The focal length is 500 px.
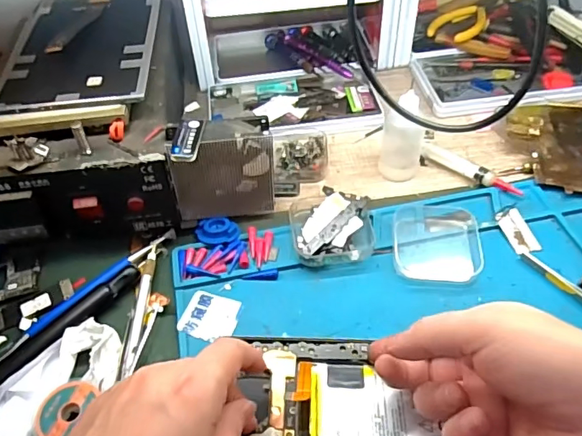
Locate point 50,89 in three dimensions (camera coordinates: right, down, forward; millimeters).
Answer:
(-187, -100, 374)

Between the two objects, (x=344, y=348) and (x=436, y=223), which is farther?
(x=436, y=223)

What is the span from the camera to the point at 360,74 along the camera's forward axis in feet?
1.81

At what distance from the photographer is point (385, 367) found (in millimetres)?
287

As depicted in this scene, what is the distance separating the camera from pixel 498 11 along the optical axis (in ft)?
1.86

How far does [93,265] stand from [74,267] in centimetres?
1.5

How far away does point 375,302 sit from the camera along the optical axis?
36.9 cm

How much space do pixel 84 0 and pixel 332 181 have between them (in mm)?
305

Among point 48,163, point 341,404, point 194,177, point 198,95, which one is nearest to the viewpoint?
point 341,404

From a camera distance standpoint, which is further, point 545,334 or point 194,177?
point 194,177

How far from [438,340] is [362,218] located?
6.23 inches

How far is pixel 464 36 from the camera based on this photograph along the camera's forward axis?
53.6 centimetres

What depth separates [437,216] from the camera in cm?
41.6

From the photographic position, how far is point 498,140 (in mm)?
485

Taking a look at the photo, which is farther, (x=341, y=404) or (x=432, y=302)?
(x=432, y=302)

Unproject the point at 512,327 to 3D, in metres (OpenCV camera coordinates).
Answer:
(0.098, 0.049, 0.228)

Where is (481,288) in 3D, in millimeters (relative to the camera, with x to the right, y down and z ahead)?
(138, 51, 370)

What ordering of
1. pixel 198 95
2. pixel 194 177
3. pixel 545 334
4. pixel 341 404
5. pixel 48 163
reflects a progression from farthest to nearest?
pixel 198 95 → pixel 194 177 → pixel 48 163 → pixel 341 404 → pixel 545 334

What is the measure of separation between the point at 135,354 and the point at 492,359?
230mm

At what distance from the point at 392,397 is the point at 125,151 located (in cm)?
25.0

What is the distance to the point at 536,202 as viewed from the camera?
1.385ft

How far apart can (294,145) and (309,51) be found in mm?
152

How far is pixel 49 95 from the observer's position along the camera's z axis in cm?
37.0
